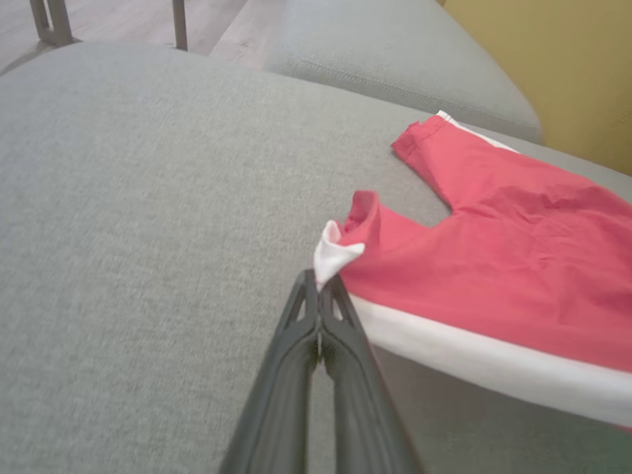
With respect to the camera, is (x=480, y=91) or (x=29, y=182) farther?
(x=480, y=91)

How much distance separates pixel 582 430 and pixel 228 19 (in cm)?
188.2

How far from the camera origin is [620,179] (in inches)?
17.36

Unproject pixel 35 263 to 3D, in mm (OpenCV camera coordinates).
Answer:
(-147, 14, 165)

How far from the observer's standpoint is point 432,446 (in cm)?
15.4

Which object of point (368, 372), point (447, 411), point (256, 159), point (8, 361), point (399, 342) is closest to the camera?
point (368, 372)

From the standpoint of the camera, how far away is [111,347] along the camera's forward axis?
0.485 ft

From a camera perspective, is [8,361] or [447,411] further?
[447,411]

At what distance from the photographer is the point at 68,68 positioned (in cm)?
29.9

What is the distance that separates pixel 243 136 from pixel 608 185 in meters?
0.460

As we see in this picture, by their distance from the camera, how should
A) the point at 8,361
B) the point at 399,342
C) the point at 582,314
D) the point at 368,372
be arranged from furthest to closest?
1. the point at 582,314
2. the point at 8,361
3. the point at 399,342
4. the point at 368,372

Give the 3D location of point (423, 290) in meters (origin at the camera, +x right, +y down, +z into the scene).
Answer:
(0.058, 0.029, 0.172)

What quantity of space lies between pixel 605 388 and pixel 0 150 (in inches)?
13.87

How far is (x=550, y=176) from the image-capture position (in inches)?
12.05

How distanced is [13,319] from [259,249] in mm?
125

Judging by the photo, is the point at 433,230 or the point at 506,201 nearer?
the point at 433,230

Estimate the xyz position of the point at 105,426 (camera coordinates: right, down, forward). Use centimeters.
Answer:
(-9.0, 8.1, 13.0)

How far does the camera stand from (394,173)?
28.1cm

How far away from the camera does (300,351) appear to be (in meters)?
0.073

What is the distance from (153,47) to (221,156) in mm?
226

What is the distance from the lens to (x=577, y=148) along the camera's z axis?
615mm

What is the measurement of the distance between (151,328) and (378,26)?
73.2cm

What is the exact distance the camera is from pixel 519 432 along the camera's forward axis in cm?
16.7
